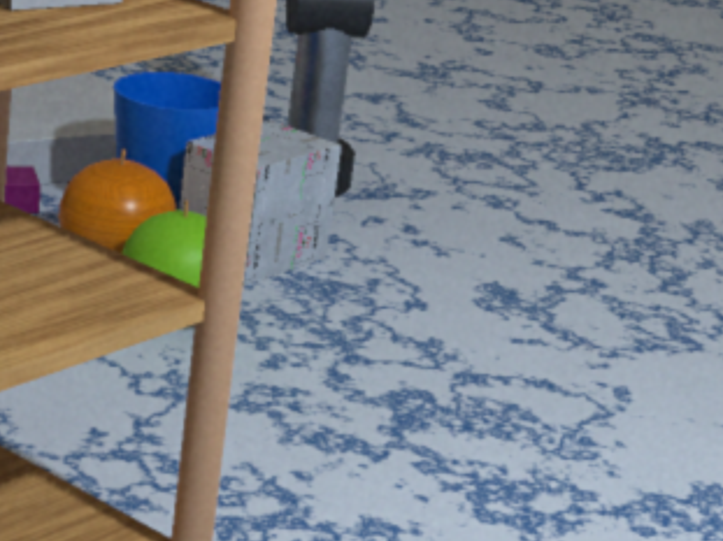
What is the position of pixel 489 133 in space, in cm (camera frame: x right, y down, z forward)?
(10.9, -11.7, 182.6)

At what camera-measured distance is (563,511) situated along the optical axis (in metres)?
1.189

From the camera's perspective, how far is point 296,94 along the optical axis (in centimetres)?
160.3

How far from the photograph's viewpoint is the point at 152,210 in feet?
4.581

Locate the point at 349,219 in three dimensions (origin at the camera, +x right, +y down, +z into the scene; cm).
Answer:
(-0.9, -3.8, 158.4)

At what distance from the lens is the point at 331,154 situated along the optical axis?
146.6 centimetres

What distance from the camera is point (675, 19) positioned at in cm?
228.2

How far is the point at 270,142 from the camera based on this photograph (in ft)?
4.780

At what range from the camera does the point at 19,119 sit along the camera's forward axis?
1.589 meters

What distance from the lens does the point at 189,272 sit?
51.93 inches

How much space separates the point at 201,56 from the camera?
1937 mm
